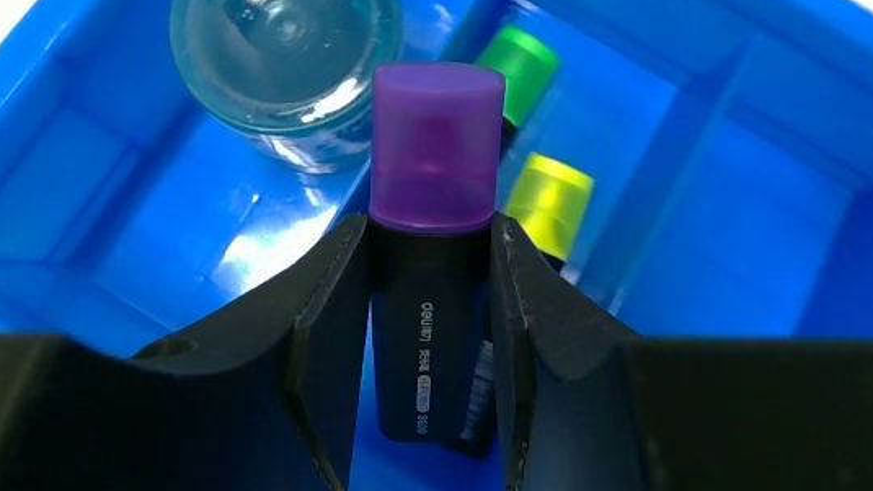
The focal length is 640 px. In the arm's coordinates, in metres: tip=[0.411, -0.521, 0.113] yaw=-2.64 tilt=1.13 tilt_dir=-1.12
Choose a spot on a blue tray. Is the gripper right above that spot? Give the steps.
Blue tray: at (784, 150)
Where the gripper would land: (431, 229)
Error right in the image ≈ 0.146 m
Error up in the image ≈ 0.045 m
Image right, in the arm's axes = (cos(yaw), sin(yaw)) = (cos(-2.64), sin(-2.64)) = (-0.877, -0.481)
Image up, in the arm's axes = (-sin(yaw), cos(yaw)) = (0.481, -0.877)
Move = error right · image right + error up · image up = 0.146 · (-0.877, -0.481) + 0.045 · (0.481, -0.877) = (-0.106, -0.110) m
Goal = tip + move = (0.411, -0.521) + (-0.106, -0.110) = (0.305, -0.631) m
Length of the move = √((-0.106)² + (-0.110)²) = 0.153 m
Lined up (within 0.02 m)? 0.153 ≥ 0.02, so no
